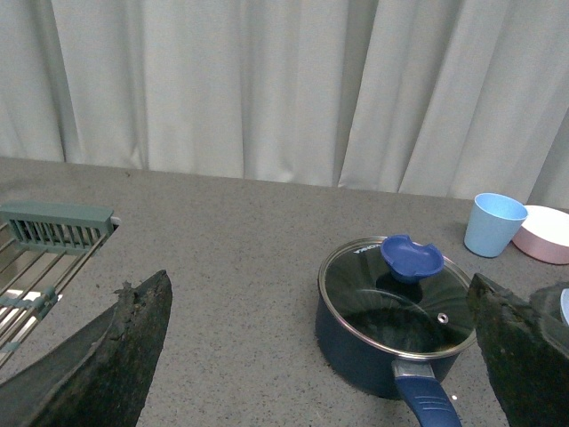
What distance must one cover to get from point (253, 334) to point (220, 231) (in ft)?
0.71

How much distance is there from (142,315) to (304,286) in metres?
0.42

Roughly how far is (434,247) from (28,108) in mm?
778

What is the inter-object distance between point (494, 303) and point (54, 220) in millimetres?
674

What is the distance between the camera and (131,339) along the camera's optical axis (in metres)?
0.08

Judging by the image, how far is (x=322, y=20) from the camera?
0.56m

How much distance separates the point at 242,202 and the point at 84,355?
60.5 centimetres

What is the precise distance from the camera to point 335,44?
582 millimetres

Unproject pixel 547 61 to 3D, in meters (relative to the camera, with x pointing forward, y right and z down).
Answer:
(0.578, 0.432, -0.258)

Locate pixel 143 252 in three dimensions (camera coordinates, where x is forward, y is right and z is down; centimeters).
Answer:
(53.2, -21.1, 5.0)

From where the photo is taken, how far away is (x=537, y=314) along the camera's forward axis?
0.267ft

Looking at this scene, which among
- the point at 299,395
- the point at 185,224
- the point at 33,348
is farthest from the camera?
the point at 185,224

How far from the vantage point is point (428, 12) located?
563 mm

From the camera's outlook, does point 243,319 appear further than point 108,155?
No

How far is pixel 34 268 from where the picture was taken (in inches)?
22.79

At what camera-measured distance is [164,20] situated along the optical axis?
58.9cm

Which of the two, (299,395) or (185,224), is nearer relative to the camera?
(299,395)

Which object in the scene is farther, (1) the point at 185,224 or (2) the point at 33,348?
(1) the point at 185,224

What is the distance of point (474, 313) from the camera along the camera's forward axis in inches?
3.80

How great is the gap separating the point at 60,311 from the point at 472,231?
602mm

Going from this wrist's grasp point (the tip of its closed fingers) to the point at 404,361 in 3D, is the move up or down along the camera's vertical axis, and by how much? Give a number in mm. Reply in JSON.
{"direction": "down", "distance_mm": 109}

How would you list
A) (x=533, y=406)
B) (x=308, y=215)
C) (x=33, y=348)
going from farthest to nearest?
(x=308, y=215) → (x=33, y=348) → (x=533, y=406)

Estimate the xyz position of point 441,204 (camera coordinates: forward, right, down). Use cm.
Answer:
(70.8, 31.5, -3.0)

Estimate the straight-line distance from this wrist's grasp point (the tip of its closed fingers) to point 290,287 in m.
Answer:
0.39

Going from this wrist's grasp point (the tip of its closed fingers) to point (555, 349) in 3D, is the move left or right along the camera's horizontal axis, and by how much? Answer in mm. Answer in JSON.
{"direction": "right", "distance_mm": 44}

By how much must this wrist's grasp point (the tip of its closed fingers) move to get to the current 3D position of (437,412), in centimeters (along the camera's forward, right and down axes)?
(16.4, 10.6, 12.7)

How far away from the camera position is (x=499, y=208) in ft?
1.89
